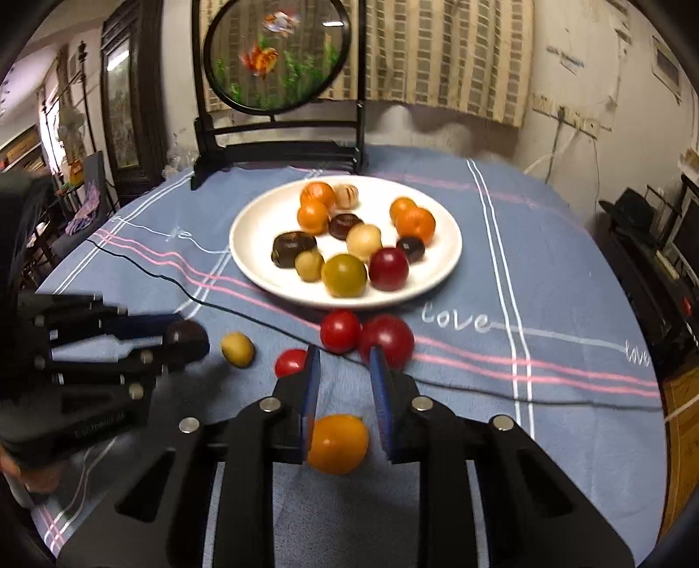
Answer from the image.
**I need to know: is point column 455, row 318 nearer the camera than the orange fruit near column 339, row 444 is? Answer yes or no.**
No.

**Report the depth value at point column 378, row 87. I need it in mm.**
781 mm.

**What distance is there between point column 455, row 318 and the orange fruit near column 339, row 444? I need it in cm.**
15.4 cm.

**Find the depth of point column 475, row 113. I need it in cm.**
68.4 cm.

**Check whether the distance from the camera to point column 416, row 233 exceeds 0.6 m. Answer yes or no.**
No.

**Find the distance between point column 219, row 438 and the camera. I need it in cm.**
6.5 cm.

